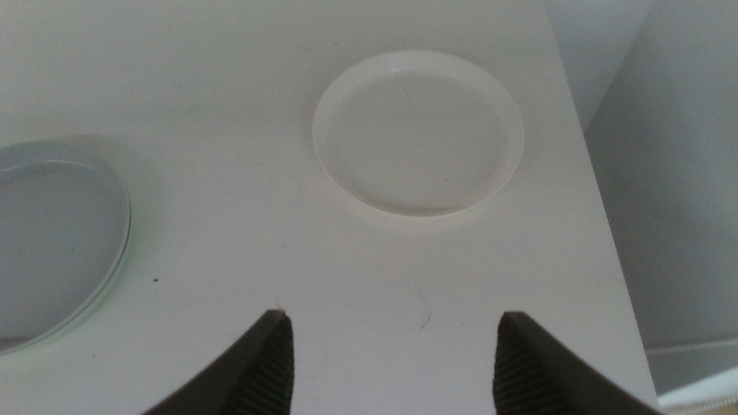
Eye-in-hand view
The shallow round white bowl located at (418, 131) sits 48 centimeters from the camera.
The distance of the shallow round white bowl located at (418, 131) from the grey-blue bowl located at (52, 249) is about 32 centimeters.
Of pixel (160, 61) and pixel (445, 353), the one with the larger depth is pixel (160, 61).
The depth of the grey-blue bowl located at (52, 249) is 43 centimeters.
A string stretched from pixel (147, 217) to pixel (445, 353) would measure 27 centimeters.
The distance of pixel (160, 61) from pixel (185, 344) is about 29 centimeters.
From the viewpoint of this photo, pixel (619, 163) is 71 centimeters away.
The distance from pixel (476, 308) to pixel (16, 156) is 41 centimeters.
